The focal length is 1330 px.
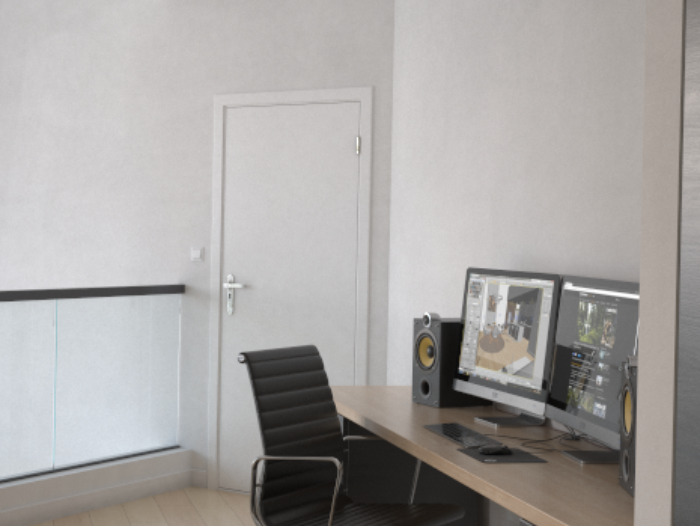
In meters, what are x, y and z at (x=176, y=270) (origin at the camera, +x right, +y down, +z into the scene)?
(-0.96, 0.04, 7.32)

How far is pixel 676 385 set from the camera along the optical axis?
2.65 m

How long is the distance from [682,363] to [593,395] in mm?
1398

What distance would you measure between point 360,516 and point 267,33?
325 cm

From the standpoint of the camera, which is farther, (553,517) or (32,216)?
(32,216)

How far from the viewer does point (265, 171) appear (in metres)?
7.02

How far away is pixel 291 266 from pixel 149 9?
67.5 inches

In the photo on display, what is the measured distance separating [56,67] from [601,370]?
475 cm

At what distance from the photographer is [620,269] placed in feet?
13.8

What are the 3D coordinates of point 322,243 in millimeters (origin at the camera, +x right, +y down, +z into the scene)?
(-141, -101, 6842)

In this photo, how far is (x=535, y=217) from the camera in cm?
487

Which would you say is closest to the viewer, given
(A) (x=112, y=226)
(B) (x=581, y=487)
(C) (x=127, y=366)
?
(B) (x=581, y=487)

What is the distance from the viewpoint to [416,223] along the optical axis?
246 inches

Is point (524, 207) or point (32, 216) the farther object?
point (32, 216)

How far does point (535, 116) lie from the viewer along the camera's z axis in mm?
4884

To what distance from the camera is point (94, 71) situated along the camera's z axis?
7.61m

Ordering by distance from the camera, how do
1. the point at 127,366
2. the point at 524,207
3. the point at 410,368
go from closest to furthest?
1. the point at 524,207
2. the point at 410,368
3. the point at 127,366

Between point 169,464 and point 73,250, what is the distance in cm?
145

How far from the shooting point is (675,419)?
265 cm

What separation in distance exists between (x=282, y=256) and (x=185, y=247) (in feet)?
2.08

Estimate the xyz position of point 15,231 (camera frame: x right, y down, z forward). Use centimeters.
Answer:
(-202, -19, 794)

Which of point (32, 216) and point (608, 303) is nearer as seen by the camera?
point (608, 303)

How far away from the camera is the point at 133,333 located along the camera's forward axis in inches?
274
